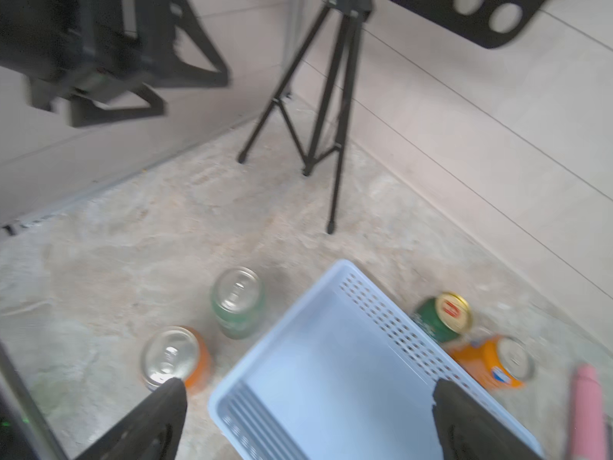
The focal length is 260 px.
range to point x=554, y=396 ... 17 inches
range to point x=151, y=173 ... 20 inches
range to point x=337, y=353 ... 16 inches
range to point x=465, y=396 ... 3 inches
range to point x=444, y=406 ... 3 inches
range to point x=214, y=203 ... 20 inches
